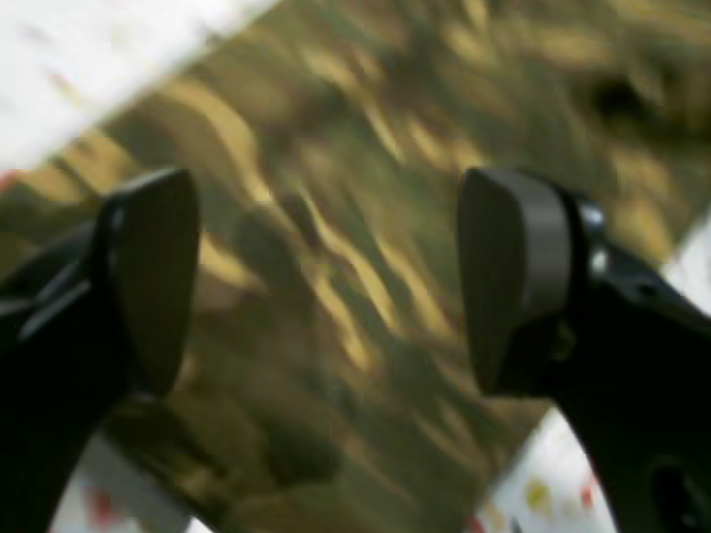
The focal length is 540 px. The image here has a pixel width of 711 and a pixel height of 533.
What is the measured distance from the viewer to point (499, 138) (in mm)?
245

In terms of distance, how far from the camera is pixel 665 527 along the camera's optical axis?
0.070 meters

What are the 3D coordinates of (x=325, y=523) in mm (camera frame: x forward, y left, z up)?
(194, 11, -91)

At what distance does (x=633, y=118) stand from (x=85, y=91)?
25.3 cm

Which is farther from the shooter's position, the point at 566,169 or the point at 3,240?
the point at 566,169

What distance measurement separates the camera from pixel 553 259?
0.079m

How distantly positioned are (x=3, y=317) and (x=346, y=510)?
15.9 cm

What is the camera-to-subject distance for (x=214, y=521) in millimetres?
183

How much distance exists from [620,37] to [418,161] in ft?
0.470

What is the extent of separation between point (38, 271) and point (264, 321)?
119mm

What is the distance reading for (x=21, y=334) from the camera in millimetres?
67

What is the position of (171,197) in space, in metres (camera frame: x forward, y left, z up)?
(0.101, 0.035, 0.013)

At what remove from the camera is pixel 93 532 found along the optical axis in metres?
0.174

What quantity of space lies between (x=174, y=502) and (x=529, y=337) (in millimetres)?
150

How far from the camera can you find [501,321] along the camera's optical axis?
3.48 inches

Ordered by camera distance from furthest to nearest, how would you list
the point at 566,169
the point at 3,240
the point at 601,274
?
the point at 566,169 > the point at 3,240 > the point at 601,274

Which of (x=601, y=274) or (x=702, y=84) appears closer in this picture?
(x=601, y=274)

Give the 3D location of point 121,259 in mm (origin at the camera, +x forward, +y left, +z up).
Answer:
(81, 36, 1)

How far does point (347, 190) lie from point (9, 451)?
0.536ft

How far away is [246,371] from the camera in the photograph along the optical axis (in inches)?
7.42

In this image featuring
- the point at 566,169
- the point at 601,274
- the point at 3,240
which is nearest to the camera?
the point at 601,274

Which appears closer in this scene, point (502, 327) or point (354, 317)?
point (502, 327)

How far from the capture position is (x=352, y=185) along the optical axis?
217mm
